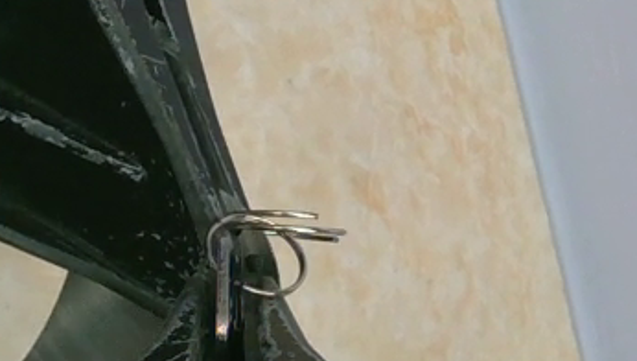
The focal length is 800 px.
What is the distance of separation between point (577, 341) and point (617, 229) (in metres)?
0.13

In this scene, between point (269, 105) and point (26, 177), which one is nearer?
point (26, 177)

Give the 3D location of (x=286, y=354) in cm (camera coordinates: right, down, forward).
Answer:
(-0.4, 2.2, 10.1)

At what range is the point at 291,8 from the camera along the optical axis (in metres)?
0.63

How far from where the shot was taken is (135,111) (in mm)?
147

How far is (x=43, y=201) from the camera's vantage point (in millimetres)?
155

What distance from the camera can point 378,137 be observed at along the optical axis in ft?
2.25

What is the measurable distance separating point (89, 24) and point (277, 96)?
0.47 metres

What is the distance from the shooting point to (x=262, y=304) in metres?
0.12

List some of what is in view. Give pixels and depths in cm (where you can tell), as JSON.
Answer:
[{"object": "key", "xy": [220, 302], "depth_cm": 12.3}, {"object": "rings", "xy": [278, 229]}]

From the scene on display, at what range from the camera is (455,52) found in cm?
77.0

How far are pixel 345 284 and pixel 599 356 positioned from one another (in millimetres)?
399

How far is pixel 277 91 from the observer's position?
609 mm

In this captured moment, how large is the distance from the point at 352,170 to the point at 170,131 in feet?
1.69

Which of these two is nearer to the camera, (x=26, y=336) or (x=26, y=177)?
(x=26, y=177)

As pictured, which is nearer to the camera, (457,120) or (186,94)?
(186,94)

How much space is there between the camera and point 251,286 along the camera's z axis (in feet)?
0.43

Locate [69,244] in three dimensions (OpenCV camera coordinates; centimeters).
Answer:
(-5.0, 1.3, 15.5)
